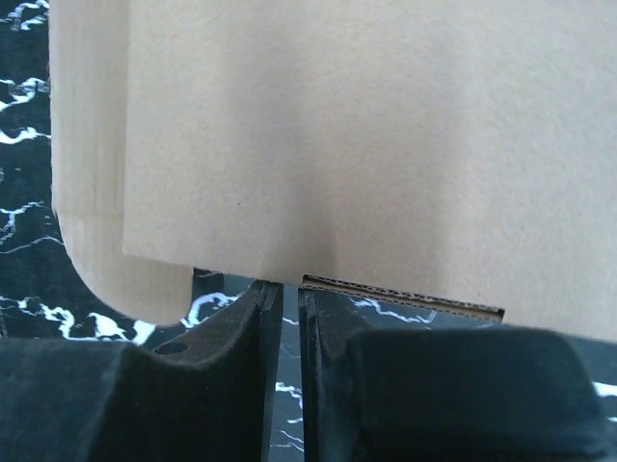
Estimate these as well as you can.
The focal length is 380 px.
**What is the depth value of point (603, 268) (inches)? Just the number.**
5.2

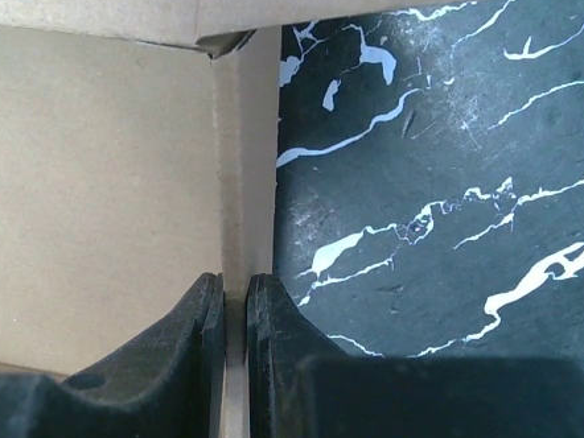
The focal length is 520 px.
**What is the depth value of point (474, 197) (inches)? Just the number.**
7.9

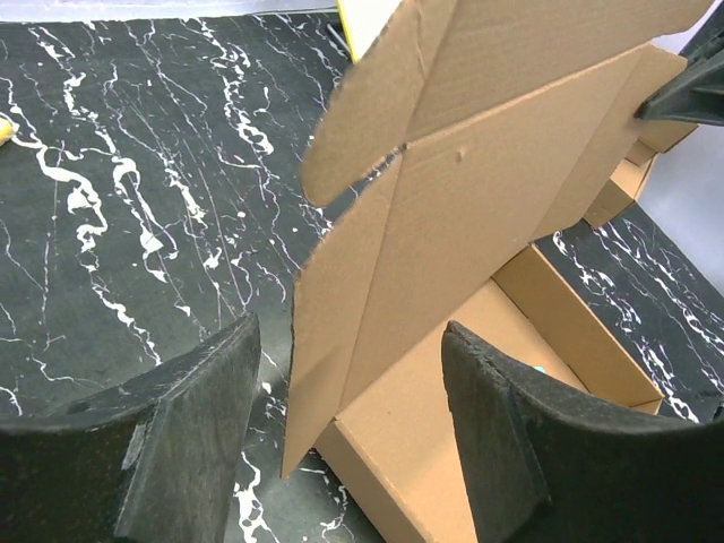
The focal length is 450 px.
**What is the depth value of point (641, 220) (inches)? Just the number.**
26.6

